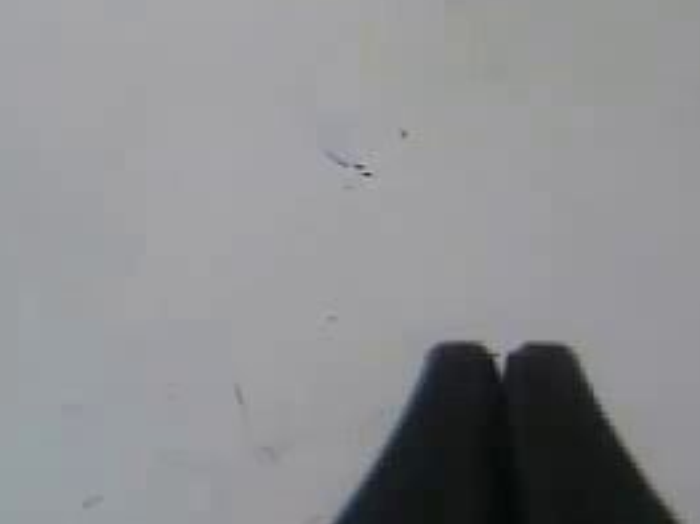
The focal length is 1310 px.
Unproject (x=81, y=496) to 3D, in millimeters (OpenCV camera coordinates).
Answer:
(-53, 46, 281)

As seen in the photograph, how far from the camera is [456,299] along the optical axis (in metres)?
0.30

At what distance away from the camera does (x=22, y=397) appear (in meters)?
0.30

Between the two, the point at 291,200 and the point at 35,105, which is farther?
the point at 35,105

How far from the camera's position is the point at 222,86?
359 mm

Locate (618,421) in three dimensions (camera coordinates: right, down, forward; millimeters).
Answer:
(56, 33, 274)

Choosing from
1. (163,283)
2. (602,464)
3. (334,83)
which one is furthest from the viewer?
(334,83)

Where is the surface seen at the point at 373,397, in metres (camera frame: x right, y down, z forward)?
(0.005, 0.029, 0.286)

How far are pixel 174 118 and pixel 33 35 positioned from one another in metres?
0.06

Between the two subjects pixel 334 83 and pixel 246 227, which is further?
pixel 334 83

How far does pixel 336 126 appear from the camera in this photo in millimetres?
344

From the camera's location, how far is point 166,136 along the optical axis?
13.71 inches

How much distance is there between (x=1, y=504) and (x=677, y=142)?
0.17 metres

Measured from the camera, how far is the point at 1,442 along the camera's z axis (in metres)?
0.29

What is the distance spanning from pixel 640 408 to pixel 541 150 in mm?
80

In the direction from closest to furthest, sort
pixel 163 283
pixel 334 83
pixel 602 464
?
pixel 602 464 → pixel 163 283 → pixel 334 83

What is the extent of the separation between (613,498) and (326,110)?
0.27 m

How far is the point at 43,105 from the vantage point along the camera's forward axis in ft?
1.19

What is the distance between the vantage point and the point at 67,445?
28.9cm

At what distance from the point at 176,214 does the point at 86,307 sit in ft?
0.10

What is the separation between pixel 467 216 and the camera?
0.32 metres

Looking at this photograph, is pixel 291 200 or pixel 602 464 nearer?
pixel 602 464
